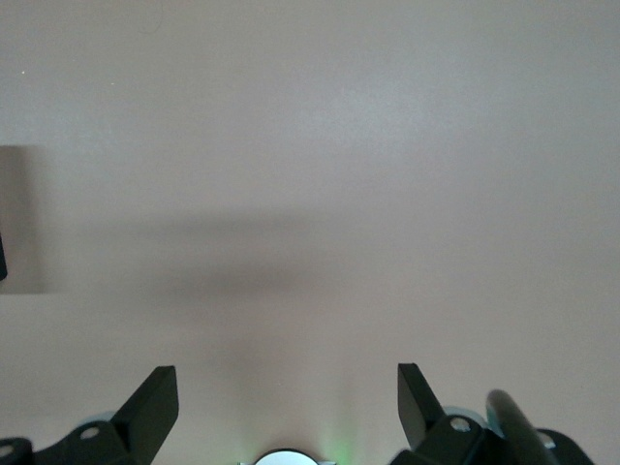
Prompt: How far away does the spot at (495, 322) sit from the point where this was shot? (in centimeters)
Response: Around 65.9 cm.

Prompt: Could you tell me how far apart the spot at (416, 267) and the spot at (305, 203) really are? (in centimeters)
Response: Straight line: 21.8 cm.

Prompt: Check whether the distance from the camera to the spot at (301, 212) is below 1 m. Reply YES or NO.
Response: YES

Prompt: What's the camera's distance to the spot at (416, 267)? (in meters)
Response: I'd say 0.643 m.

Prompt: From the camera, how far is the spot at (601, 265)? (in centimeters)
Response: Its depth is about 63.5 cm.

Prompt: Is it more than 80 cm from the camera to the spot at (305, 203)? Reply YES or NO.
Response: NO

